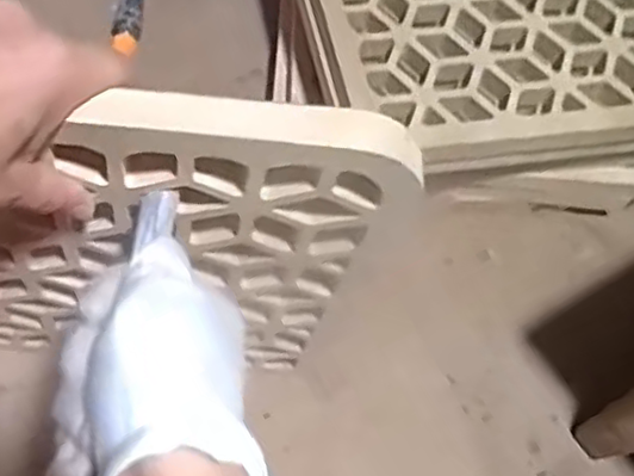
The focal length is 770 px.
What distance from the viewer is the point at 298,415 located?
56.1 cm

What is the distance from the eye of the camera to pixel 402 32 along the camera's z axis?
61.0cm

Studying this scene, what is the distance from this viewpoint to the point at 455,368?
0.601m

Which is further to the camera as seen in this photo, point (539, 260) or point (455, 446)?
point (539, 260)

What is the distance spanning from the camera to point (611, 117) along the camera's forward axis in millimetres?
588

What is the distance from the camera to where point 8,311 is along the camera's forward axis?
0.476 metres

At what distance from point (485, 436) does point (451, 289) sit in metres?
0.117

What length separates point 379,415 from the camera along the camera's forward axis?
0.575 m

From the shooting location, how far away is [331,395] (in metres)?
0.574

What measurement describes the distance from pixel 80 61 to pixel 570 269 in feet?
1.640

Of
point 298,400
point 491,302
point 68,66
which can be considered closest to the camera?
point 68,66

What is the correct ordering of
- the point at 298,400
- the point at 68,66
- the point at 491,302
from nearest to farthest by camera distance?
the point at 68,66 → the point at 298,400 → the point at 491,302

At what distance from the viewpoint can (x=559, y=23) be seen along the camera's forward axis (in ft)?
2.092

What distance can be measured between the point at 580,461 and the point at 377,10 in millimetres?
366

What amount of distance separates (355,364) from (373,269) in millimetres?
76

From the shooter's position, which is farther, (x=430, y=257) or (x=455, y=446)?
(x=430, y=257)

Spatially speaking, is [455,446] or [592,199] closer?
[455,446]

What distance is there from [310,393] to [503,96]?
0.252 metres

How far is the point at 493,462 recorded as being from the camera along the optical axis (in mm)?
569

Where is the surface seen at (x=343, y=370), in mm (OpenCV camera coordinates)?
(19, 99, 583)

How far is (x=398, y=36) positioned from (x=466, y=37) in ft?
0.164

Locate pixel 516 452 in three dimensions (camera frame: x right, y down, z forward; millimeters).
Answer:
(142, 156, 576)

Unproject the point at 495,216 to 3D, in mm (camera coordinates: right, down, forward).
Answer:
(144, -16, 676)
